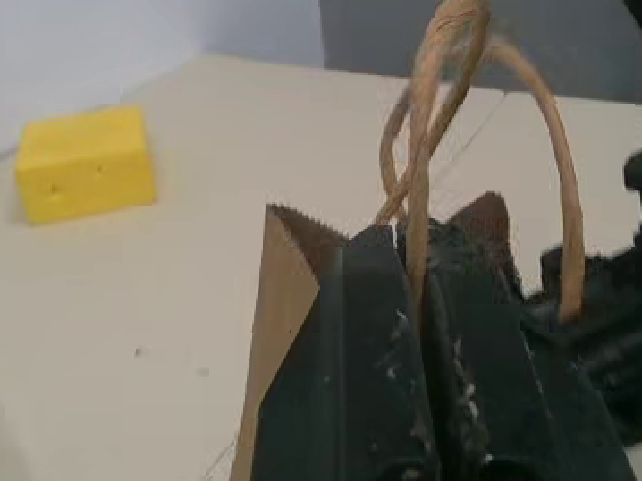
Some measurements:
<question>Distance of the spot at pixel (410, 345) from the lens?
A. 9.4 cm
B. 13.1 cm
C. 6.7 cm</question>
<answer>C</answer>
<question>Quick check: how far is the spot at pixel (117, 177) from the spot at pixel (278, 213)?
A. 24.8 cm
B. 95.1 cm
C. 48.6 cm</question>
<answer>C</answer>
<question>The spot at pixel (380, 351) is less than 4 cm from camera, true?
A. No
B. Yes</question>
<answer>A</answer>
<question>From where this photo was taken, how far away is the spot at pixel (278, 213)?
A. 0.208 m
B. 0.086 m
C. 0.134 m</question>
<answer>C</answer>
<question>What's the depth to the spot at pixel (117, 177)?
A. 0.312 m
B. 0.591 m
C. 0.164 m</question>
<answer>B</answer>
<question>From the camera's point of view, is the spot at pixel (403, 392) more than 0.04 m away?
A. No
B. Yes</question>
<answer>B</answer>
